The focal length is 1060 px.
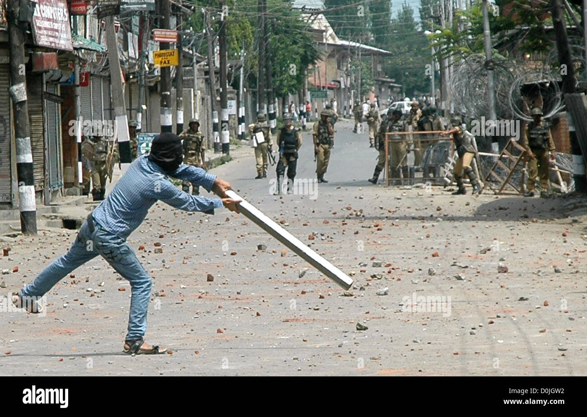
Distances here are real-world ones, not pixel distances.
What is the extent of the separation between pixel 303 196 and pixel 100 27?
1244cm

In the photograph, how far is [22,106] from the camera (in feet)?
57.0

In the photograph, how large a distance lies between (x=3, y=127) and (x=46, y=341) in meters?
12.3

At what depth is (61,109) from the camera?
25.8 metres

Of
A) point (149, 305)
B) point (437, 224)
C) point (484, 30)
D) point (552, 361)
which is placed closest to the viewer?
point (552, 361)

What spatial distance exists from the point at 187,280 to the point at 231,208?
5.05 meters

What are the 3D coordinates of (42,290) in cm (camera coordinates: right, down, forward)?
(-200, 65, 844)

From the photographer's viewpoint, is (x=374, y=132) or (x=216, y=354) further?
(x=374, y=132)

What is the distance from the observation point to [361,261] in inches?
555

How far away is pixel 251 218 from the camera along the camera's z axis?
7.76m

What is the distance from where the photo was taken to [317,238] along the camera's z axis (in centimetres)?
1678

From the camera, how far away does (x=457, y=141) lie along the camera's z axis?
2378 cm

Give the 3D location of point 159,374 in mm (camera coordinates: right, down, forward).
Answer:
(-917, 1133, 7250)

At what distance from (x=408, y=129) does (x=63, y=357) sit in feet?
75.0

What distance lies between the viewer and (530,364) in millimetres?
7336

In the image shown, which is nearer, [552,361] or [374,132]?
[552,361]

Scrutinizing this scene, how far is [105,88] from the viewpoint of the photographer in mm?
36656

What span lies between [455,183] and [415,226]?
8702mm

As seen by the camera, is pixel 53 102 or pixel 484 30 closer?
pixel 53 102

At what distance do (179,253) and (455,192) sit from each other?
10421 millimetres

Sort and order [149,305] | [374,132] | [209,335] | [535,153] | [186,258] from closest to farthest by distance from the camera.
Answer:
[209,335], [149,305], [186,258], [535,153], [374,132]

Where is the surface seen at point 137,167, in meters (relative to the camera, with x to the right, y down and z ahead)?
(-1.18, -0.31, 8.07)

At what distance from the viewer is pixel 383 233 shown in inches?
677
